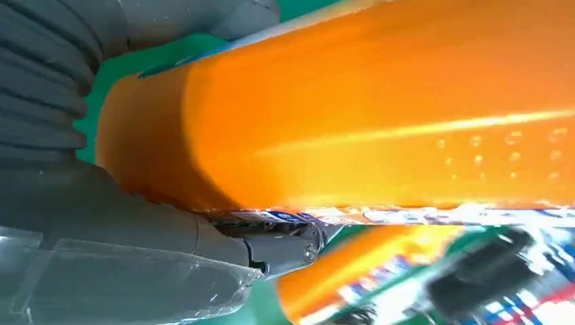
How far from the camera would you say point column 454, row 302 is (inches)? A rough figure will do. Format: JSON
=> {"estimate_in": 30}
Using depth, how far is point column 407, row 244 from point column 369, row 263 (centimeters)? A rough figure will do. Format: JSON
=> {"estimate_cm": 5}
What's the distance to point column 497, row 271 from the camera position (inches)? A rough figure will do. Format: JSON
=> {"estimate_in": 28}
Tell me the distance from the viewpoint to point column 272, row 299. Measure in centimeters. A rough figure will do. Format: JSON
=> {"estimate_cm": 50}
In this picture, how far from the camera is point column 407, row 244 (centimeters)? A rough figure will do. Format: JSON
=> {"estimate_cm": 37}
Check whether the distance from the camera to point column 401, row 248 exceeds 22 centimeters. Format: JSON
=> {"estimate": true}
